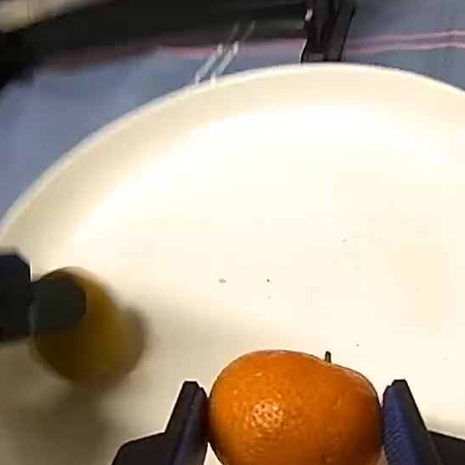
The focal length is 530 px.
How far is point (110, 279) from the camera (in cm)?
22.9
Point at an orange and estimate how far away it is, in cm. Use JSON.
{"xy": [294, 423], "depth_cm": 10.7}
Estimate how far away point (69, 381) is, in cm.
18.2
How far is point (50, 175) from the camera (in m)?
0.248
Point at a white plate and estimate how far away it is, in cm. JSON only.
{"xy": [370, 216], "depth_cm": 22.2}
